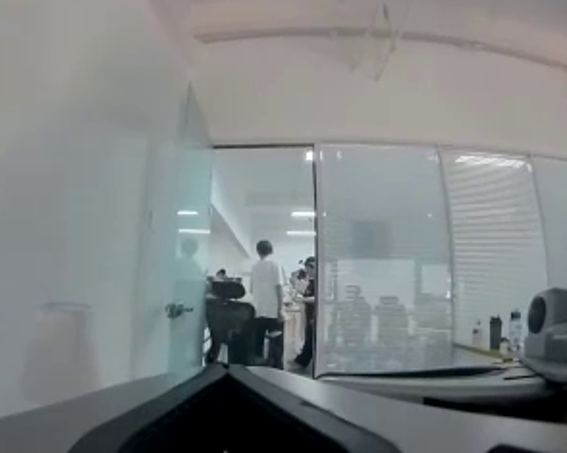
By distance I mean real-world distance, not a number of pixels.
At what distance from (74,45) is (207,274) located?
1.88m

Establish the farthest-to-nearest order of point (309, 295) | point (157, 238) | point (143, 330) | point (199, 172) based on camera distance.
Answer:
point (309, 295) → point (199, 172) → point (157, 238) → point (143, 330)

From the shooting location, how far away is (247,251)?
2.47 metres

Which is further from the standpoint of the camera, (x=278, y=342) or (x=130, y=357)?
(x=278, y=342)

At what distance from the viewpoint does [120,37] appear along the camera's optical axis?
3.130 ft

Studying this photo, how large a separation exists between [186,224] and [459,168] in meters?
2.37

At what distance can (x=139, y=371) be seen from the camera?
3.781 ft

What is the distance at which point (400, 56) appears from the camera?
8.715 feet

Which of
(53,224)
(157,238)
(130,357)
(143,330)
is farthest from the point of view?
(157,238)

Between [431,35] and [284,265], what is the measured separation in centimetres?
269.4

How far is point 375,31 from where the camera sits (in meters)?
2.48

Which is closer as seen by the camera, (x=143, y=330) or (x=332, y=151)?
(x=143, y=330)

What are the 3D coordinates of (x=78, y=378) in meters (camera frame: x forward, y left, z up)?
(0.377, 0.333, -0.263)

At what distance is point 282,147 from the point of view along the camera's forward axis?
2441 mm

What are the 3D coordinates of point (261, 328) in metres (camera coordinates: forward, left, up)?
(2.406, 0.171, -0.872)

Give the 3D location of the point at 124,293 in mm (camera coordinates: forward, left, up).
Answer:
(1062, 645, -285)

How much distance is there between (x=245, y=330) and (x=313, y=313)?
55.8cm

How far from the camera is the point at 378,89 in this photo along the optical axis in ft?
8.45

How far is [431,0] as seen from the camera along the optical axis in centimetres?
213.0

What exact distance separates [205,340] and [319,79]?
251.3 centimetres

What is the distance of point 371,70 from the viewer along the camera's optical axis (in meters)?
2.61

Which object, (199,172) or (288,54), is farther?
(288,54)

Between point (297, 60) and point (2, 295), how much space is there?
9.409 feet
